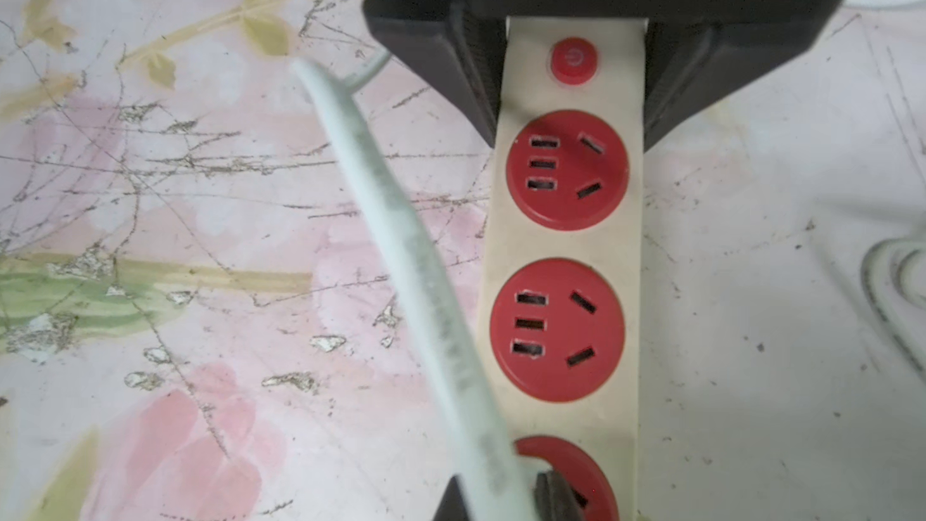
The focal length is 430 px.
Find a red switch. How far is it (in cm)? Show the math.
Position in the image: (576, 58)
Opposite edges: (574, 37), (574, 85)
Apparent size = 85 - 37 = 48 px
True size ≈ 1.6 cm
Depth = focal length · true size / apparent size = 430 · 1.6 / 48 = 14.3 cm
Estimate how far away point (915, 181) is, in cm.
15.1
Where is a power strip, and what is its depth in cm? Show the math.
Position in the image: (555, 330)
Opposite edges: (478, 310), (639, 313)
Apparent size = √((639 - 478)² + (313 - 310)²) = 161 px
True size ≈ 4.3 cm
Depth = focal length · true size / apparent size = 430 · 4.3 / 161 = 11.5 cm
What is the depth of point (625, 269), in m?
0.116
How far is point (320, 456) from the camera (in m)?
0.147
